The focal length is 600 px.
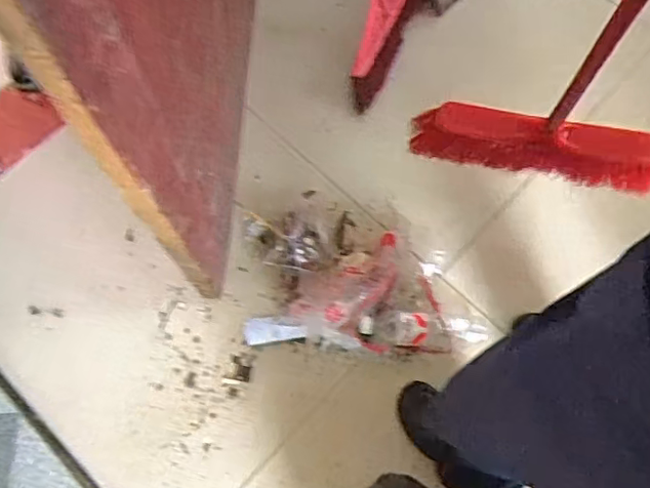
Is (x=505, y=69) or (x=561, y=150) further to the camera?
(x=505, y=69)

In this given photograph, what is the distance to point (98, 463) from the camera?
1053 mm

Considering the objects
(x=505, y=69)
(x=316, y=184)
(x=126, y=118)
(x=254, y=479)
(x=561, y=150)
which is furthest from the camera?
(x=505, y=69)

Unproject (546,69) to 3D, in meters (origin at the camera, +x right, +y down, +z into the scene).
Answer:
(0.532, -0.419, 1.441)

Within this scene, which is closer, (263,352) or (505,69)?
(263,352)

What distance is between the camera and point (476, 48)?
4.609 feet

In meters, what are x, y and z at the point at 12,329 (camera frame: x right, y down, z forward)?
(-0.577, 0.158, 1.110)

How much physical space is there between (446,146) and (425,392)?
439 mm

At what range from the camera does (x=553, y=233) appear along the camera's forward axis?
1.140 meters

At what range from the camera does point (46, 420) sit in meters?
1.075

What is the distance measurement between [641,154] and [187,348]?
0.823 meters

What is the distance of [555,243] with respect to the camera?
3.731ft

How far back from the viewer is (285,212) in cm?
115.5

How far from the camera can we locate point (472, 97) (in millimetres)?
1466

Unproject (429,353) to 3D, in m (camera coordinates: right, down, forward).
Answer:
(0.193, 0.202, 1.113)

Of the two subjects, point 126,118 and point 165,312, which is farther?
point 165,312

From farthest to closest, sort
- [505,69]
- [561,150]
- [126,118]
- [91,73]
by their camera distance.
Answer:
1. [505,69]
2. [561,150]
3. [126,118]
4. [91,73]

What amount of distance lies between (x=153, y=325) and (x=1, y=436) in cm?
30.5

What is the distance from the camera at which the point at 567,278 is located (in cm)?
112.5

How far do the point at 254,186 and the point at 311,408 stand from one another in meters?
0.432

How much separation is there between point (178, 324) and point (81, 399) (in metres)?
0.214

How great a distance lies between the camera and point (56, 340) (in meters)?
1.123

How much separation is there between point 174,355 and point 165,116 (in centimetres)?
56.1
